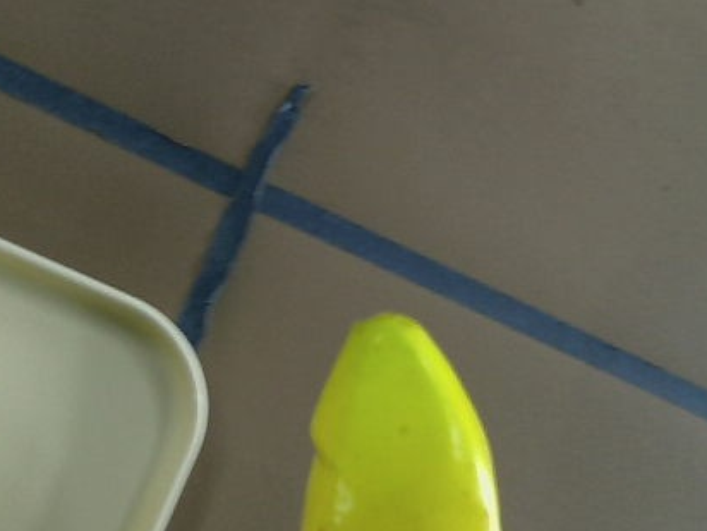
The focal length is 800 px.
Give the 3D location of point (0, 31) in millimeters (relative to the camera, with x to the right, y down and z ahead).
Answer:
(-104, -69, 236)

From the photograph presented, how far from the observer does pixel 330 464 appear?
0.142 m

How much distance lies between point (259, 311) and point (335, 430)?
4.46 inches

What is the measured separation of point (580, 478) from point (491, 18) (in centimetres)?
16.2

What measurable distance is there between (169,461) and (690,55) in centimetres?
22.9

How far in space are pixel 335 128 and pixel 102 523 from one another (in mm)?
142

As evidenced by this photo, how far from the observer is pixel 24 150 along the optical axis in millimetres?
237

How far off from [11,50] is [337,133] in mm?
101

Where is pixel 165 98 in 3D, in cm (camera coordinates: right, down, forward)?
(-5.8, -5.1, 24.7)

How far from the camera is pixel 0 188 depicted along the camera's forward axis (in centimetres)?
23.5

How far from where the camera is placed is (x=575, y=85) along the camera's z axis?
281mm

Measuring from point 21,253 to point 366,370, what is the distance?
0.419 feet

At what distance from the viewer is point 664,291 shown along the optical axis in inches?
11.34

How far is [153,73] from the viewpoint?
247 millimetres

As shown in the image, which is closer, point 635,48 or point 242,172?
point 242,172

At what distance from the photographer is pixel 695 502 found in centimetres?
29.0

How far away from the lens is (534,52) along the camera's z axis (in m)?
0.277

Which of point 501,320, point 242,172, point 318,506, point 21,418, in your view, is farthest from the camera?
point 501,320

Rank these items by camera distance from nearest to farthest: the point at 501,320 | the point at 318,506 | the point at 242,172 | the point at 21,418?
the point at 318,506, the point at 21,418, the point at 242,172, the point at 501,320

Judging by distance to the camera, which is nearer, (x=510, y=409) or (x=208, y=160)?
(x=208, y=160)

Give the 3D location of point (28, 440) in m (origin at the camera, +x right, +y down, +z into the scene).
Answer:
(-0.096, 0.052, 0.233)

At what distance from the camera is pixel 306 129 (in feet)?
0.846

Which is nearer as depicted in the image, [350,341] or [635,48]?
[350,341]
